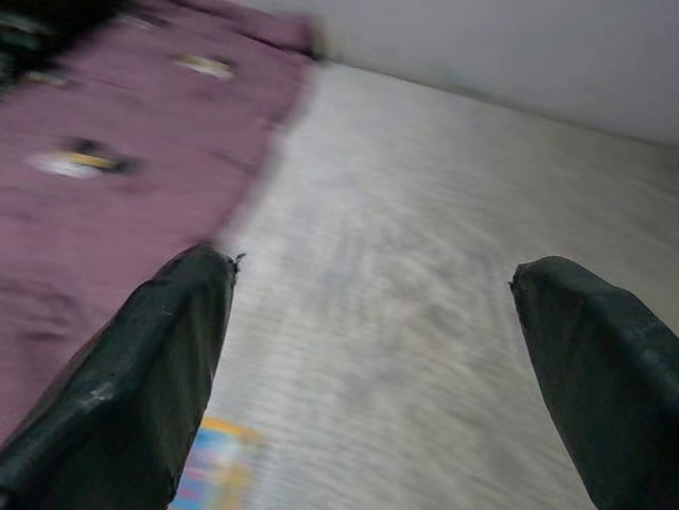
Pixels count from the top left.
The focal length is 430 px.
Taking depth into account, the book near 218,468 and the spot at 176,321 are 37.8 centimetres apart.
In terms of distance to the camera, between the spot at 560,181 and the book near 218,468 the larger belongs to the spot at 560,181.
The distance between the lens and the spot at 86,155 is 68.3 centimetres.
The spot at 289,422 sits 44.1 centimetres from the camera.
